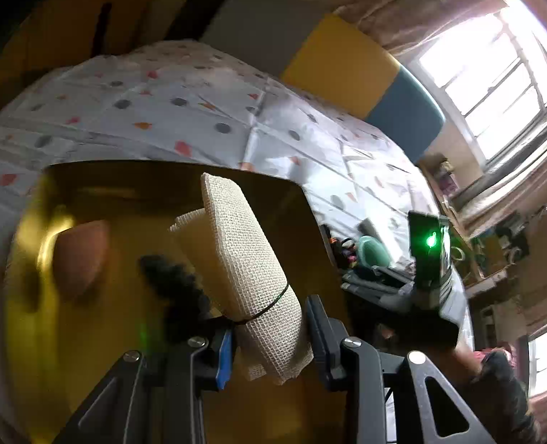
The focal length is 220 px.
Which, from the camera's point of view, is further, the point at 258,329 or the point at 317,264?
the point at 317,264

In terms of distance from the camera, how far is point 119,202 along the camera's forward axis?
18.5 centimetres

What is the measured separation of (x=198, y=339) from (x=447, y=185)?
1593mm

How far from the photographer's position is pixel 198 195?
0.22 metres

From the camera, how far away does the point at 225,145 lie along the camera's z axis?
306 millimetres

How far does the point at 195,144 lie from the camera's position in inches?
10.99

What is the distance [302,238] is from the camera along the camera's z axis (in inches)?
9.17

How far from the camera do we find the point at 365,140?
2.207 ft

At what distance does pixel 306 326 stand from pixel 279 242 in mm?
162

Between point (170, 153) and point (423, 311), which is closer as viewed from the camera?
point (423, 311)

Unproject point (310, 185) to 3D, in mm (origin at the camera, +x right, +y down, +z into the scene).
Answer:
(60, -60, 357)

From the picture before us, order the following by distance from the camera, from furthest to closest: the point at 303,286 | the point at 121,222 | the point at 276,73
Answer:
the point at 276,73, the point at 303,286, the point at 121,222

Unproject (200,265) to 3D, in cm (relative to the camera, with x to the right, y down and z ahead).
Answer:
(-3.5, 2.1, 10.1)

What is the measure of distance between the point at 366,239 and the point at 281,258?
163 mm

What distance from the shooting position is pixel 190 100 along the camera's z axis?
0.34 meters

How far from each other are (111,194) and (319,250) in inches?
8.68

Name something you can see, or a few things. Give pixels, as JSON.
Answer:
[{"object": "gold tray", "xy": [45, 342]}, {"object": "mesh-wrapped sponge", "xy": [244, 263]}]

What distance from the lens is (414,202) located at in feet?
1.87
